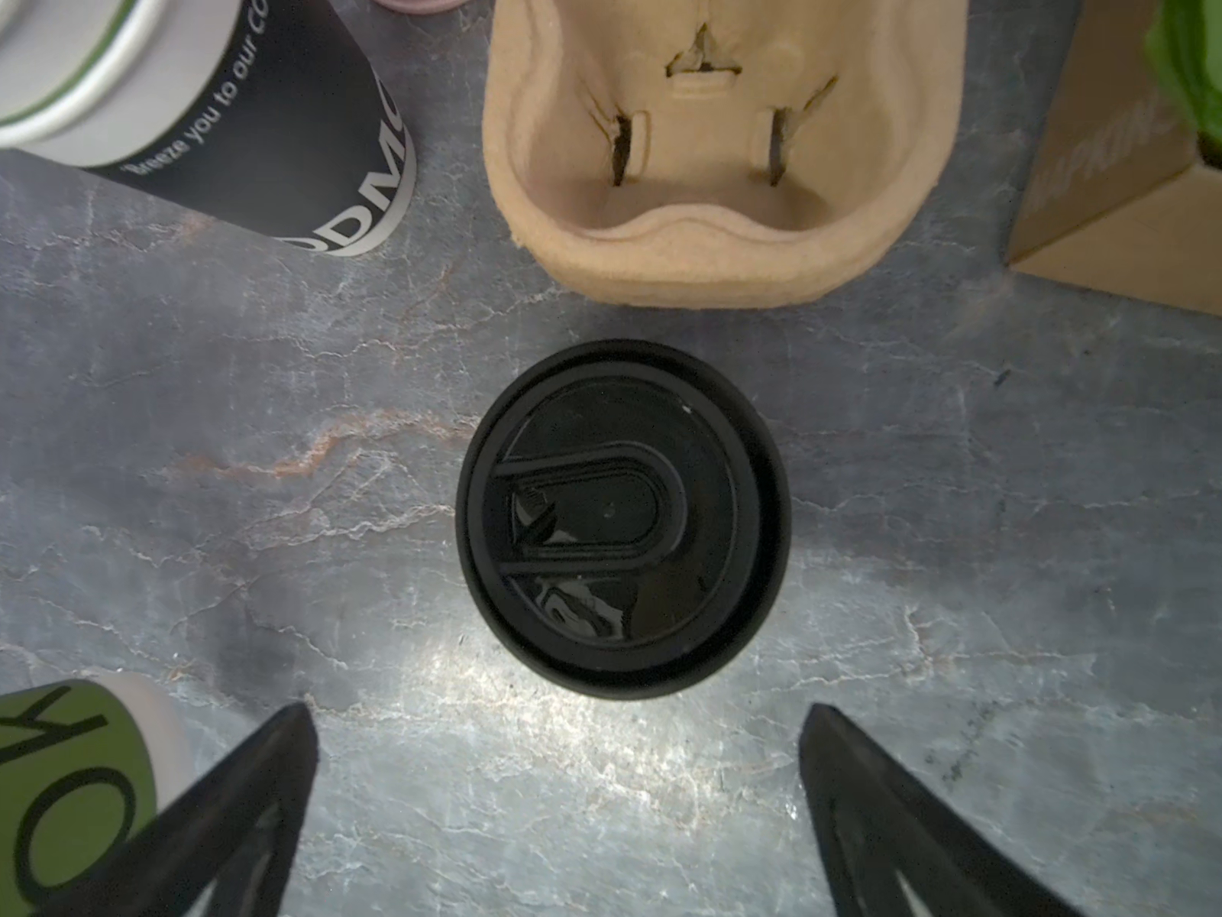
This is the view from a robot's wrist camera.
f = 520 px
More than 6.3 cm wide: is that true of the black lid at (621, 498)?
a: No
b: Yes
b
